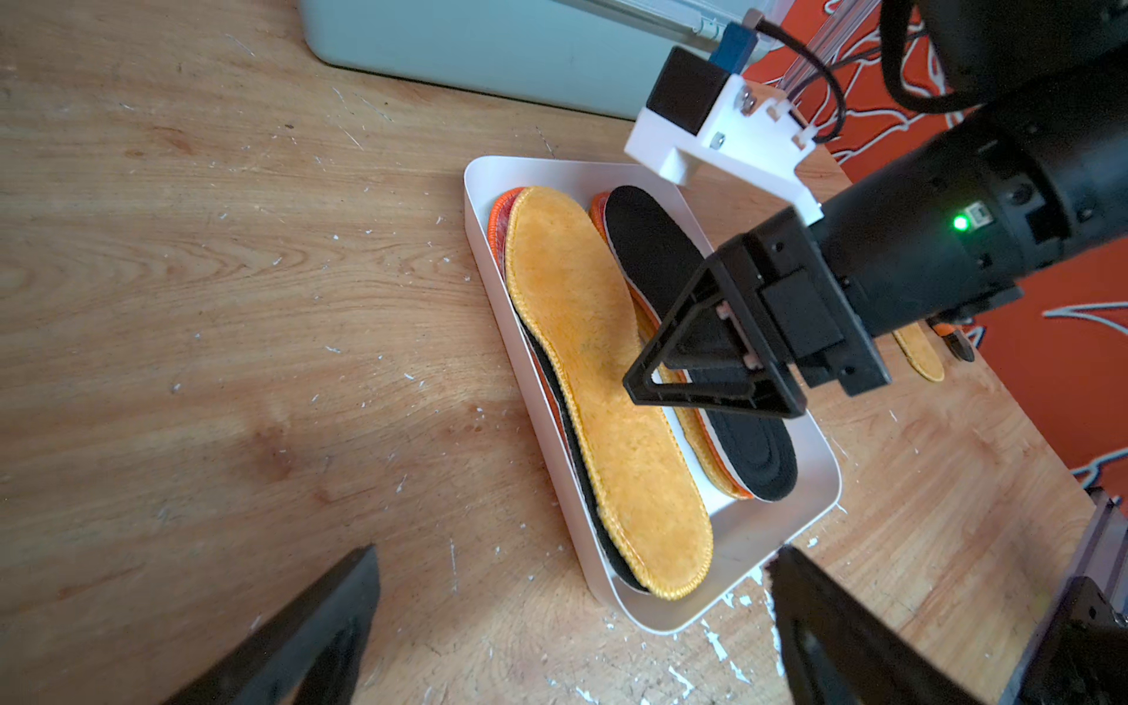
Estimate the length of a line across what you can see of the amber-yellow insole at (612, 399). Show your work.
Physical size ≈ 23.2 cm
Edges: (527, 188), (689, 591)
Apparent size = √((689 - 527)² + (591 - 188)²) = 434 px
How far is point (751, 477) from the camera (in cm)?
24.2
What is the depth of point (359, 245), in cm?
23.6
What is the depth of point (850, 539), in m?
0.288
